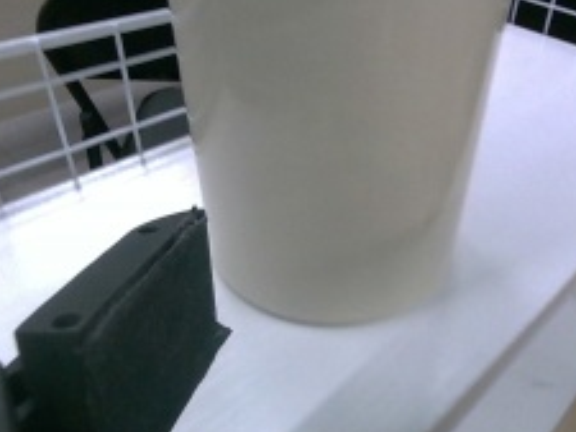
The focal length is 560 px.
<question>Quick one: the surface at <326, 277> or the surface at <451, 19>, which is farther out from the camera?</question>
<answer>The surface at <326, 277>.</answer>
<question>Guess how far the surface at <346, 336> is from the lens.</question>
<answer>14.8 centimeters.</answer>
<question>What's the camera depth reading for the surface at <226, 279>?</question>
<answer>16.2 centimeters.</answer>
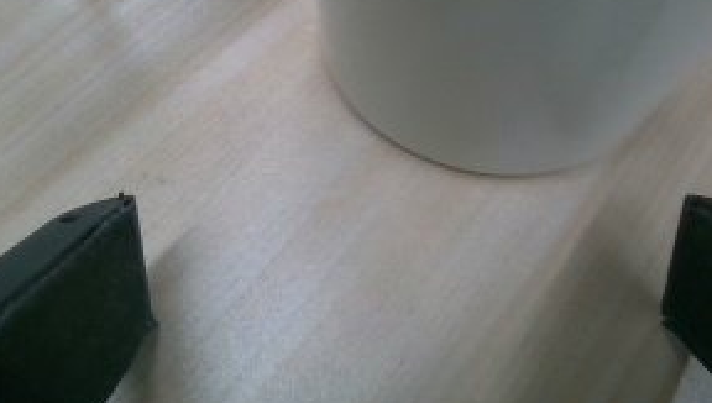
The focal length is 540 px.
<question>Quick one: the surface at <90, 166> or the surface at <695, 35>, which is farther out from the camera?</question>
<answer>The surface at <90, 166>.</answer>
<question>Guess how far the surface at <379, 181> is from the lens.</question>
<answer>11.0 centimeters.</answer>
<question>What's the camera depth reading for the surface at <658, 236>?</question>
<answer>10.5 centimeters.</answer>
